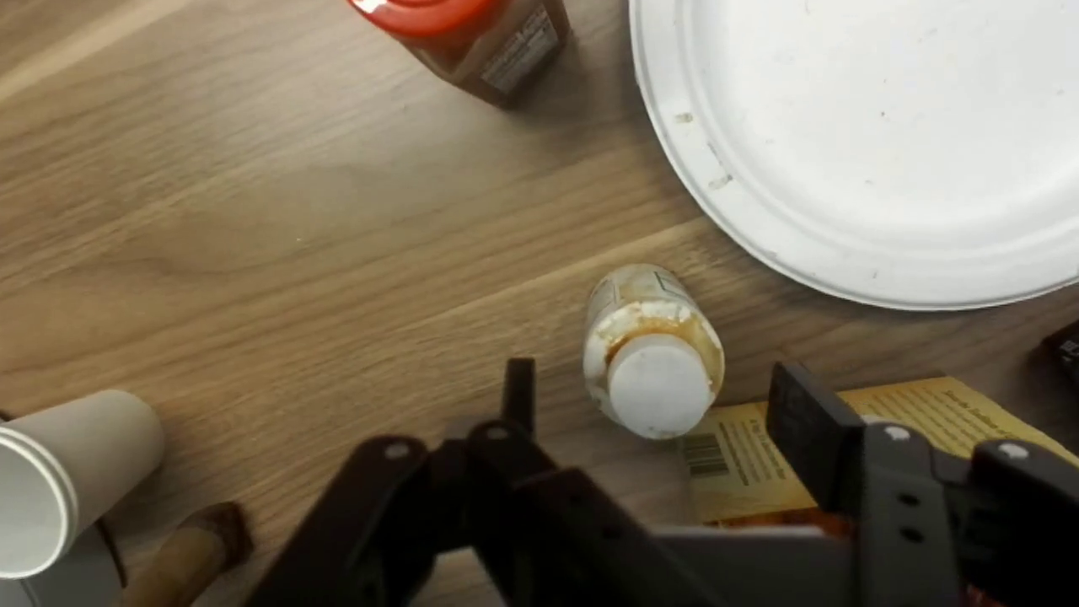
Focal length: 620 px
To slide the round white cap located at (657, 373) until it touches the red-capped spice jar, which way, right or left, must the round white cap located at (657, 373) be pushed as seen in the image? left
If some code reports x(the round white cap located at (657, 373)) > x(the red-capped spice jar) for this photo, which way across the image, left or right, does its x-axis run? right
